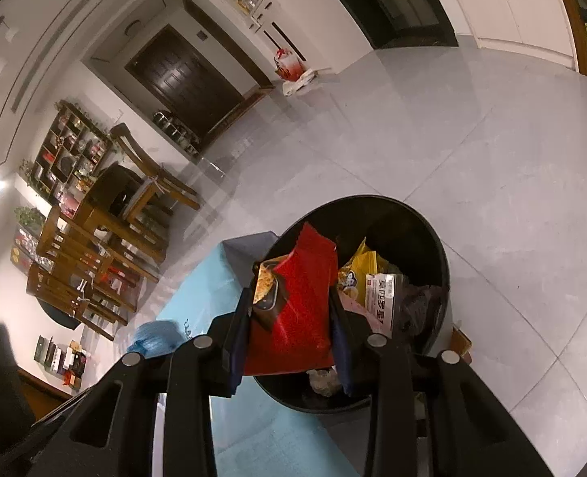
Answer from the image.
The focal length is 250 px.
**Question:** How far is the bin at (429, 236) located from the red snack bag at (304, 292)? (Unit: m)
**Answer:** Roughly 0.148 meters.

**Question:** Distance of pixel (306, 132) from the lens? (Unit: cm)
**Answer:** Looks like 138.1 centimeters.

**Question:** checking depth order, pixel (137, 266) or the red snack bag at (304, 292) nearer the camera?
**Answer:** The red snack bag at (304, 292) is closer to the camera.

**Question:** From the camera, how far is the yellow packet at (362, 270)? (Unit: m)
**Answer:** 0.280 meters from the camera.

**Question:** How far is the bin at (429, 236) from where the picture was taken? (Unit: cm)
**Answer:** I'd say 19.7 centimeters.

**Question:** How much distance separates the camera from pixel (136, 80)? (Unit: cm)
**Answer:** It's about 296.6 centimeters away.

